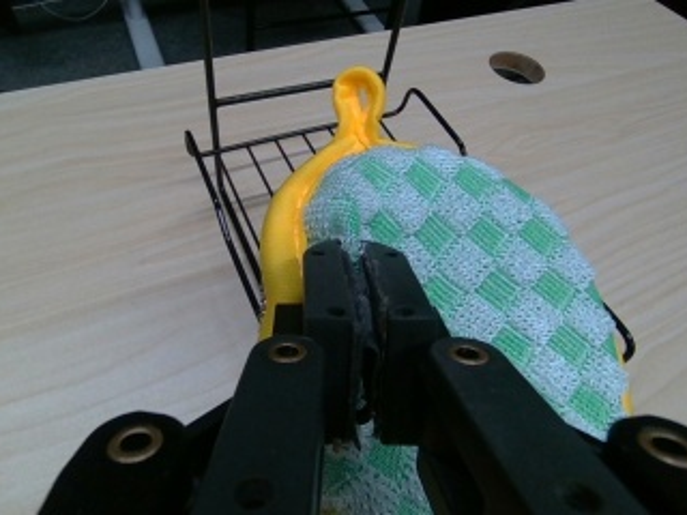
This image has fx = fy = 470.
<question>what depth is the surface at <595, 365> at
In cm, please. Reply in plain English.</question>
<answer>It's 12.3 centimetres away.</answer>
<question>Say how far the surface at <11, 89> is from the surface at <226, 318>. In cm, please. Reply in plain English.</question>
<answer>Somewhere around 137.1 centimetres.</answer>
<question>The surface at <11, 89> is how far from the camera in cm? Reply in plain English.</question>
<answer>Close to 120.1 centimetres.</answer>
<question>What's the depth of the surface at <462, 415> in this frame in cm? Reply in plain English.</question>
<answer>About 6.2 centimetres from the camera.</answer>
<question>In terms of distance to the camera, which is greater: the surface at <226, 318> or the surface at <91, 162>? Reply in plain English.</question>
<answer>I'd go with the surface at <91, 162>.</answer>
